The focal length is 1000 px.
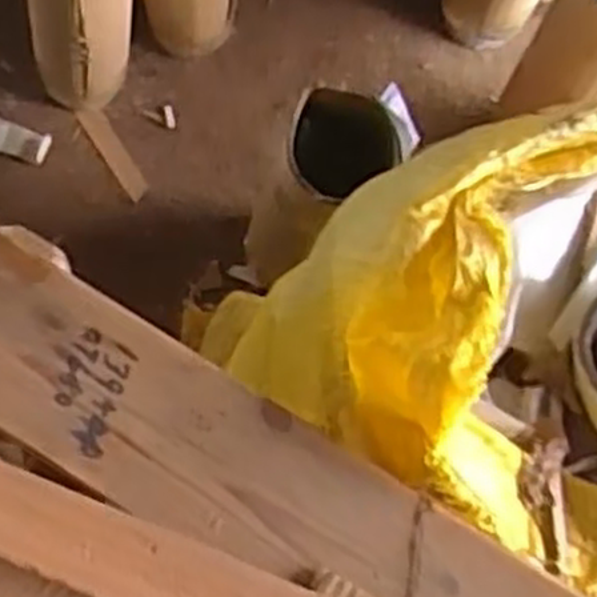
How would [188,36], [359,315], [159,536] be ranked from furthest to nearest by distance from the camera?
[188,36] → [359,315] → [159,536]

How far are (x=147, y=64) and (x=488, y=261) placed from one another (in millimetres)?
909

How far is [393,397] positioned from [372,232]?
0.405ft

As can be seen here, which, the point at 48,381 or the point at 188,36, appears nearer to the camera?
the point at 48,381

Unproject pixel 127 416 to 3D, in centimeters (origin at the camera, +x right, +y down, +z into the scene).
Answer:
(-9.2, 6.3, 53.2)

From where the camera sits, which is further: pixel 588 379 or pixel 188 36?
pixel 188 36

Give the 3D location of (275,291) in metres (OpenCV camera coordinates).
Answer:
(-0.021, -0.006, 0.874)

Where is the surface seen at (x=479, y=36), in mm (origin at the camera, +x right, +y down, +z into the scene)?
(241, -353, 1378)

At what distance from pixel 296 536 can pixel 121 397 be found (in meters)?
0.12

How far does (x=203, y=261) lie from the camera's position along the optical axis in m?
1.35

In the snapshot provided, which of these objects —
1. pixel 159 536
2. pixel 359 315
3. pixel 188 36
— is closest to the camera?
pixel 159 536

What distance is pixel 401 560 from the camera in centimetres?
53.3

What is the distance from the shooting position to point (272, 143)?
1.36 m

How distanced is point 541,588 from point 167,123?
963 millimetres

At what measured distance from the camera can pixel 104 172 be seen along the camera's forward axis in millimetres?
1347

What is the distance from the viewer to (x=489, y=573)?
53.8 cm

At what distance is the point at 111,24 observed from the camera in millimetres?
1152

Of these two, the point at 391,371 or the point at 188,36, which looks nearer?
the point at 391,371

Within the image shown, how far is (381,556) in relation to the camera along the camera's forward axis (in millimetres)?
533

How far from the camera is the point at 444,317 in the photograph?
1.805 feet

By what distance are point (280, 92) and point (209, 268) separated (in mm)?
266

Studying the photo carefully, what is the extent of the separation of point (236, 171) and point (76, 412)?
2.791 ft

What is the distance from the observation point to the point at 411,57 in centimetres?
137.6
